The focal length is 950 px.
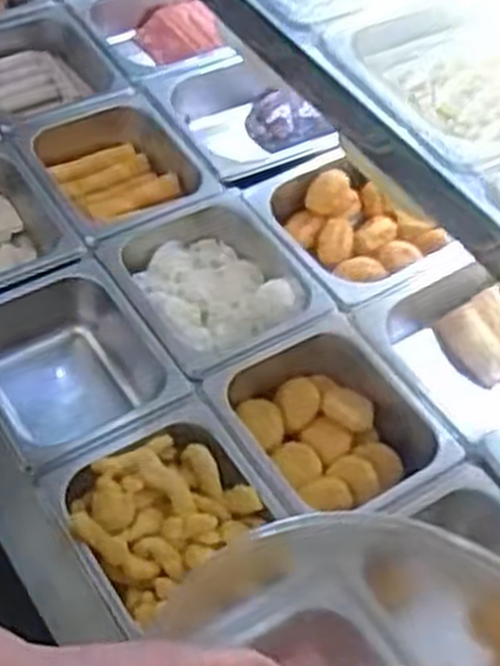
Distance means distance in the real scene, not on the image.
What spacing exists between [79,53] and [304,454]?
21.85 inches

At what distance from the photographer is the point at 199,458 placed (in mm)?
762

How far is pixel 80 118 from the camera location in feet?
3.262

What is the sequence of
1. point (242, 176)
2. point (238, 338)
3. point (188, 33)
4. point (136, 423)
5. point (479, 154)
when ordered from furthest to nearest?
point (188, 33)
point (242, 176)
point (238, 338)
point (136, 423)
point (479, 154)

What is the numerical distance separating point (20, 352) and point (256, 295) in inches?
8.79

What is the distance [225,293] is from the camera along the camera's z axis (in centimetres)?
89.0

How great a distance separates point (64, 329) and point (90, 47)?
38.8cm

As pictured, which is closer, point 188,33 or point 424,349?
point 424,349

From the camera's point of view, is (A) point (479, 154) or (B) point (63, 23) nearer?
(A) point (479, 154)

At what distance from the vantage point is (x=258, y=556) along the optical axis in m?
0.635

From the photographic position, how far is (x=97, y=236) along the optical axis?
0.880 m

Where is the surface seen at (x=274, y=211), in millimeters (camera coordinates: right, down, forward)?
(24, -124, 976)

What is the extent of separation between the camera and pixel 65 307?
0.872 meters

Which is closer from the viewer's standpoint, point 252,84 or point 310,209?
point 310,209

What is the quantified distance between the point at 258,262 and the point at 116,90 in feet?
0.874

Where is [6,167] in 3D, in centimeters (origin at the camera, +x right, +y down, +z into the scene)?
(-24.3, -16.5, 92.5)

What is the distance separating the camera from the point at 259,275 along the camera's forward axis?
0.896 m

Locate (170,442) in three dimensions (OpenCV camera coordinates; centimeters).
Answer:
(-6.5, 8.8, 76.0)

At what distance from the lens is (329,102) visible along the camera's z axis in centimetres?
77.0

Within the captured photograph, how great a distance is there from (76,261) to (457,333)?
363 millimetres

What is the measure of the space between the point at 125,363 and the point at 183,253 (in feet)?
0.406

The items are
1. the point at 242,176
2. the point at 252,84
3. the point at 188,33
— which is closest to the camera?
the point at 242,176

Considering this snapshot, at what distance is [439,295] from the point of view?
3.049 ft
